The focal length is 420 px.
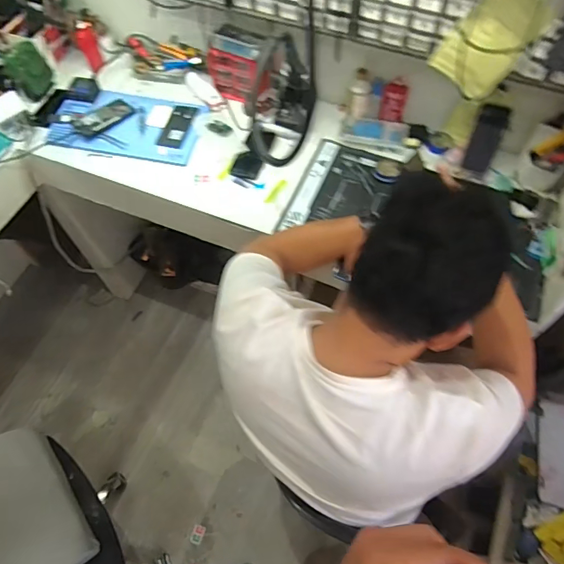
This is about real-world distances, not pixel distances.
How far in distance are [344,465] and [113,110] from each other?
1.093m

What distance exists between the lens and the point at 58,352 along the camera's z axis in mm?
1644

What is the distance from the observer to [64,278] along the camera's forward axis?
6.194 ft

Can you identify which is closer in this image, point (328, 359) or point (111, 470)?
point (328, 359)

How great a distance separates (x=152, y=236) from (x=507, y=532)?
1.501 metres

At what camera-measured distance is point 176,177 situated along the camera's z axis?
1.066m

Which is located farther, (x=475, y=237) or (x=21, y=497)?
(x=21, y=497)

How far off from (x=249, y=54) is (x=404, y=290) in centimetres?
89.1

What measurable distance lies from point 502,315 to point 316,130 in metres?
0.708

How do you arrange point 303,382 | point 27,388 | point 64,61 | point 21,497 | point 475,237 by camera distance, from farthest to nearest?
1. point 27,388
2. point 64,61
3. point 21,497
4. point 303,382
5. point 475,237

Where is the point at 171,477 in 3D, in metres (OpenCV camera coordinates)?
(-0.376, 0.680, 1.350)

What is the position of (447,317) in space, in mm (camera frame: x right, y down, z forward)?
(208, 49, 512)

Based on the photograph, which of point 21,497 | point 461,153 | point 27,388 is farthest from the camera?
point 27,388

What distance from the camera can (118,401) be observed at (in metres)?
1.558

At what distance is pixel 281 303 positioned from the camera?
613mm

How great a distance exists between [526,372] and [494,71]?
19.58 inches

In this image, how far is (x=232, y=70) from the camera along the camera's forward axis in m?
1.193

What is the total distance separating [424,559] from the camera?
0.891ft

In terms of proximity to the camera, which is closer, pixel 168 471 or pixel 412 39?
pixel 412 39

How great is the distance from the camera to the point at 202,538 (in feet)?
4.094

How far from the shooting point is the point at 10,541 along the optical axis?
78.6cm

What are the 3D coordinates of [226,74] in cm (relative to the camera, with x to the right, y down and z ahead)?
(-14.4, -53.9, 120.7)

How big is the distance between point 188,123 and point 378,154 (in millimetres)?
502
